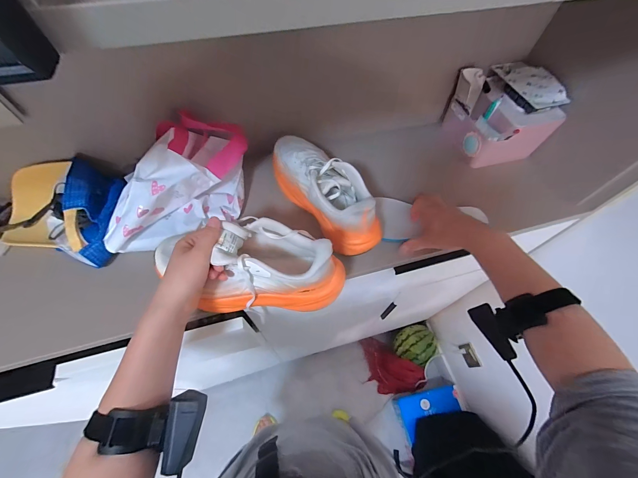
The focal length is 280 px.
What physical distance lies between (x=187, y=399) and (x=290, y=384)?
1254 millimetres

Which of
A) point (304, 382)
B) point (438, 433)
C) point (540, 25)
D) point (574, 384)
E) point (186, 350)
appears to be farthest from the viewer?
point (304, 382)

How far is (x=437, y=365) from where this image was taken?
132.5cm

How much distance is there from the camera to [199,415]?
29.3 cm

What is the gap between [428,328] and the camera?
131.7 cm

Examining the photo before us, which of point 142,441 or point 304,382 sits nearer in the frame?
point 142,441

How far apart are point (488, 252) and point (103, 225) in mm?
563

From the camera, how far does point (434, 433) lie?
3.896ft

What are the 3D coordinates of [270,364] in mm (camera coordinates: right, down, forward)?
(-197, 506, 1106)

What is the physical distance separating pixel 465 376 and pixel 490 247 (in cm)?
101.0

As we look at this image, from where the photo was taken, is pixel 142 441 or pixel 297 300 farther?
pixel 297 300

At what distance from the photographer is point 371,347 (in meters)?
1.352

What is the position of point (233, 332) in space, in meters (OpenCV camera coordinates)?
(-0.316, 0.347, 1.019)

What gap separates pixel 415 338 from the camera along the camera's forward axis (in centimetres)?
122.0

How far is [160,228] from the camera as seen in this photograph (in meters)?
0.462

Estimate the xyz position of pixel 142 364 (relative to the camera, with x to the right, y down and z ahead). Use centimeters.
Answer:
(-18.6, 13.3, 29.0)

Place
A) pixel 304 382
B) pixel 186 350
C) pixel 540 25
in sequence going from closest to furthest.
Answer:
pixel 540 25 → pixel 186 350 → pixel 304 382

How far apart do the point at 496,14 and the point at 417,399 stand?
1298mm

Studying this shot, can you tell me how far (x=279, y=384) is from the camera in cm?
138.4

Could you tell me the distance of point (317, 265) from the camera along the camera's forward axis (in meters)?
0.331

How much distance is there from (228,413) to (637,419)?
4.556ft

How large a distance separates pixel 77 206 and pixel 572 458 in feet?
2.231
